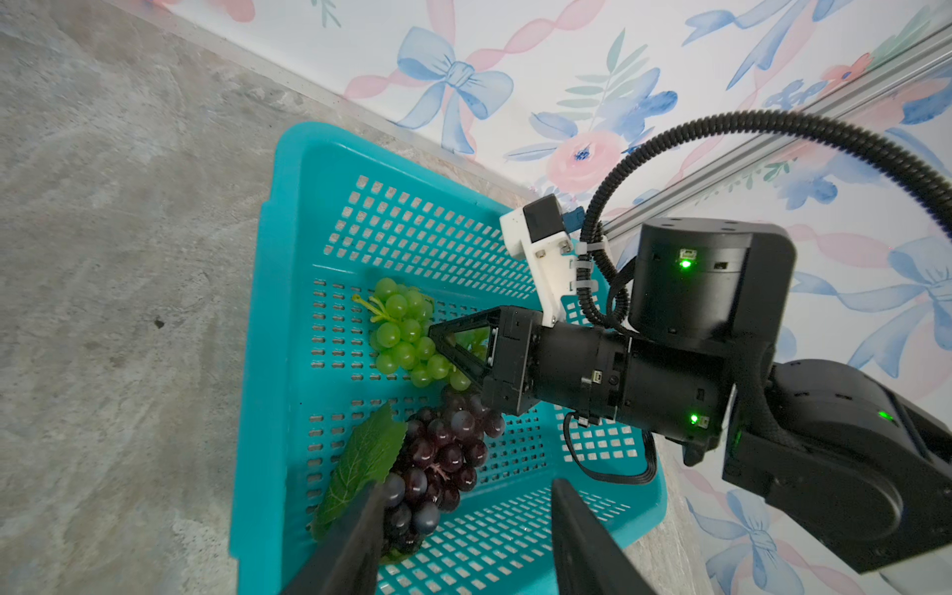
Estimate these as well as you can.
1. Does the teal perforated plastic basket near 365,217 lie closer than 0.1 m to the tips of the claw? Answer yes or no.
no
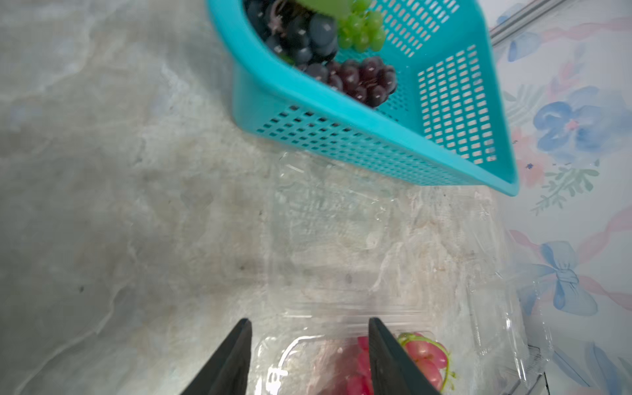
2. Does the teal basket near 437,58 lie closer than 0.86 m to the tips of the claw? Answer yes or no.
yes
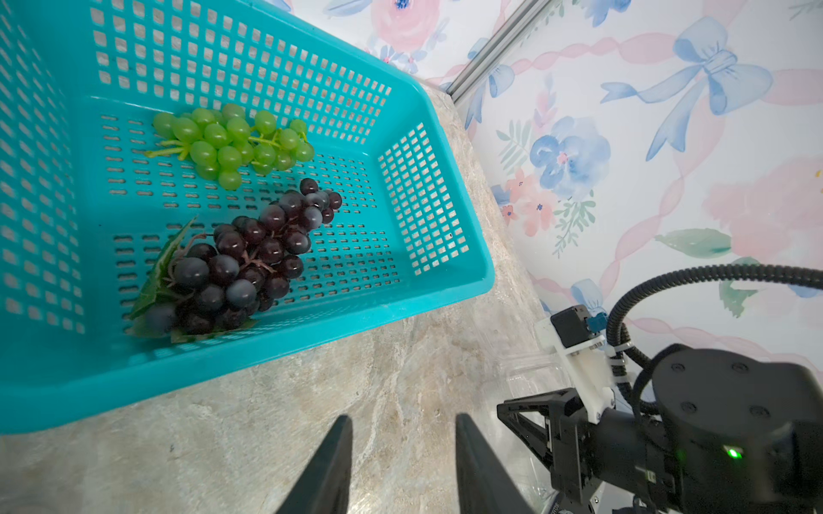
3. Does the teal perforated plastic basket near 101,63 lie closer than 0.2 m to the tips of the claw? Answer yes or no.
no
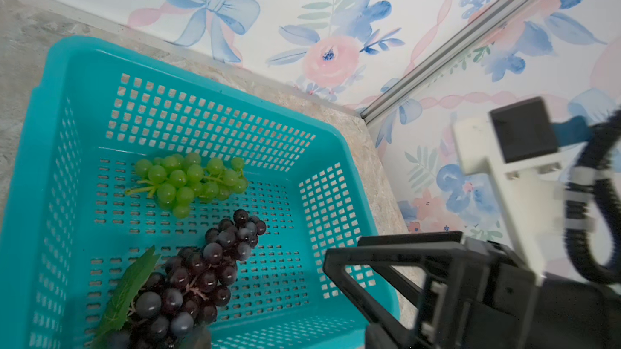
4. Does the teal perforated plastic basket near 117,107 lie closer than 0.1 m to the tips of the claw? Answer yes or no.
no
